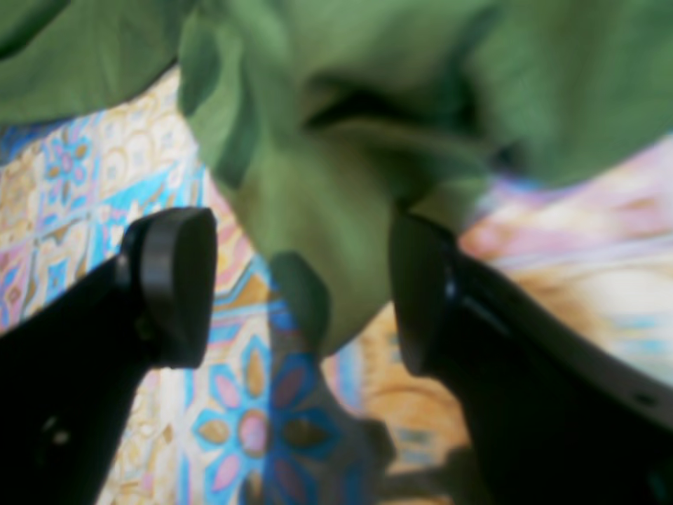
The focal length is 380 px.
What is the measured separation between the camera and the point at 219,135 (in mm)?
153

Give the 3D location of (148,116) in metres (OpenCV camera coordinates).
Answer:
(-0.093, -0.067, 0.181)

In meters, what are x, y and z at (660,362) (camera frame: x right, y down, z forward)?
(0.068, 0.023, 0.088)

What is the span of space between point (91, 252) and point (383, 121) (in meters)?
0.162

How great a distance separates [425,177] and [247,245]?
66mm

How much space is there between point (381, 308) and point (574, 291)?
4.7 centimetres

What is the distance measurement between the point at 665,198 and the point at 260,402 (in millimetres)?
123

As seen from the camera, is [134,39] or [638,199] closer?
[638,199]

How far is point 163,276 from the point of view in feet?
0.253

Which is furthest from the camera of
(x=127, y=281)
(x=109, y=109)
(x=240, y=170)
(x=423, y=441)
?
(x=109, y=109)

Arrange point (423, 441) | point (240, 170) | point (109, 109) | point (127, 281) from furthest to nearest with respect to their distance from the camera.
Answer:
point (109, 109) → point (240, 170) → point (423, 441) → point (127, 281)

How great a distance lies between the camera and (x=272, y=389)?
12.8cm

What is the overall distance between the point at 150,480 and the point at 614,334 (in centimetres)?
16.9

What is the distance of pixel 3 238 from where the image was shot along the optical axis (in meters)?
0.244

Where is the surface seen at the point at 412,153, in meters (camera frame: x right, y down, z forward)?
(0.022, -0.029, 0.117)

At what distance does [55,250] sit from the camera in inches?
8.12

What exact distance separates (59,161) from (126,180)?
0.077 meters

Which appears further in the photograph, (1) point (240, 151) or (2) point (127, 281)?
(1) point (240, 151)

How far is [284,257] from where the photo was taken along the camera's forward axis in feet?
0.427

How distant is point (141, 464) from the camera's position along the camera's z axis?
154mm

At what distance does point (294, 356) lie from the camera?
0.126 metres

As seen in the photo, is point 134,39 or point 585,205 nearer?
point 585,205

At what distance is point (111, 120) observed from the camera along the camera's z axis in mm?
197
